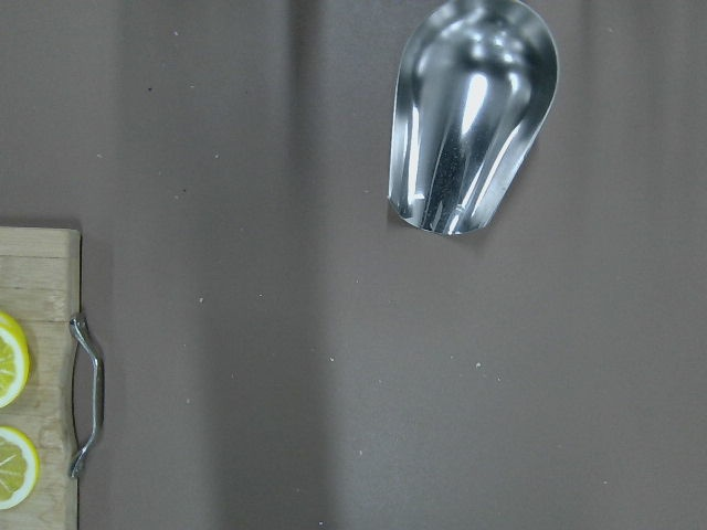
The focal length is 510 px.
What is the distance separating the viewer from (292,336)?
364 mm

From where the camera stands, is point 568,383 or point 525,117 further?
point 568,383

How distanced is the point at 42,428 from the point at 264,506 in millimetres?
166

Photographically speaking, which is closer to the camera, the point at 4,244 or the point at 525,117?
the point at 525,117

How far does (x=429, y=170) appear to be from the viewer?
13.19 inches

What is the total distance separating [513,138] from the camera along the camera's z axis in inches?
12.82

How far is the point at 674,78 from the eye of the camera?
34.4 cm

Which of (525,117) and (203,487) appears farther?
(203,487)

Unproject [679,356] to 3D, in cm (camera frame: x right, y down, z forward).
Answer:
(22.3, 6.4, 35.0)

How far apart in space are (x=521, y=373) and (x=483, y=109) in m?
0.181

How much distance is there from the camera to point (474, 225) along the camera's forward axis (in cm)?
33.8

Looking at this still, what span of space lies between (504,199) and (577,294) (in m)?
0.083

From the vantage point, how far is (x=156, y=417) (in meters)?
0.371

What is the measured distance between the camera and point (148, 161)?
366mm

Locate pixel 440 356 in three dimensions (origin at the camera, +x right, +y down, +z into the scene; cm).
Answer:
(6.0, 6.5, 35.9)

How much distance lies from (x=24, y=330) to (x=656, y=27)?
0.482 metres

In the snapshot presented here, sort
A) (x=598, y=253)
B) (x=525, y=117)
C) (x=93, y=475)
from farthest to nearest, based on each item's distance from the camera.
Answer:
(x=93, y=475)
(x=598, y=253)
(x=525, y=117)

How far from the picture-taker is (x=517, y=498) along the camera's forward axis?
35.9cm

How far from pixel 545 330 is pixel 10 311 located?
373 millimetres

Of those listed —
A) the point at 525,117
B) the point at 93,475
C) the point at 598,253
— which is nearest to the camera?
the point at 525,117

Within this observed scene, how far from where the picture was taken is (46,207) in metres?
0.371

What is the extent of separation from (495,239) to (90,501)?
35.2 centimetres

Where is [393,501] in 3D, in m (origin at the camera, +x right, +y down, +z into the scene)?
(0.028, 0.170, 0.364)
